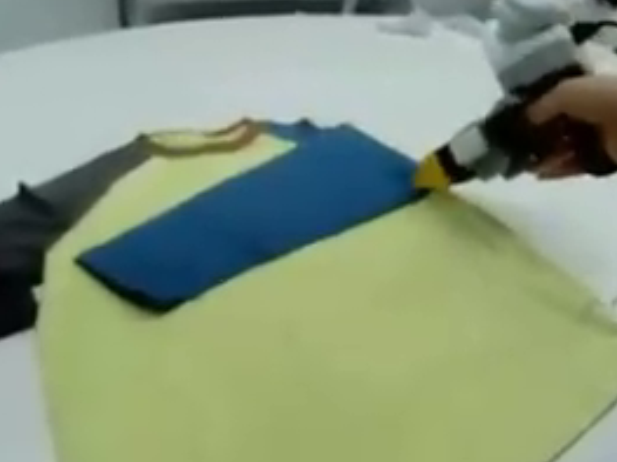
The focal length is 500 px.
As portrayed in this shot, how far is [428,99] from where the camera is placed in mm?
675

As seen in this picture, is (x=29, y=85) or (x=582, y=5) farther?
(x=582, y=5)

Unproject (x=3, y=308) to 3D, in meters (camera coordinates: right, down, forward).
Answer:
(-0.192, 0.045, 0.270)

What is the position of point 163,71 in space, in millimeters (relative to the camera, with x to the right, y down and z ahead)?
(-219, -249, 718)

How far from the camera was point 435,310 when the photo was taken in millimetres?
306

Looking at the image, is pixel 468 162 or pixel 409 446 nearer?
pixel 409 446

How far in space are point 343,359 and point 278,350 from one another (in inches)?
1.44

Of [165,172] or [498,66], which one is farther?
[165,172]

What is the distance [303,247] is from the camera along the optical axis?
350 mm

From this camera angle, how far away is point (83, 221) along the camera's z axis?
1.169 ft

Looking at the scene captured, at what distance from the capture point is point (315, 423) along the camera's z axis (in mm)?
230

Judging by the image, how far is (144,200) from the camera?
1.266 feet

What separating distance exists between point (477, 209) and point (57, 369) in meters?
0.348

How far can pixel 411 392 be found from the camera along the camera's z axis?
25.0 cm

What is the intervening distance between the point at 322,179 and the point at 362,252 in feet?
0.336

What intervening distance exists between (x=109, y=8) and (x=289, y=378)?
2691 millimetres

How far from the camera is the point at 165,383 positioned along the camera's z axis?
0.242m
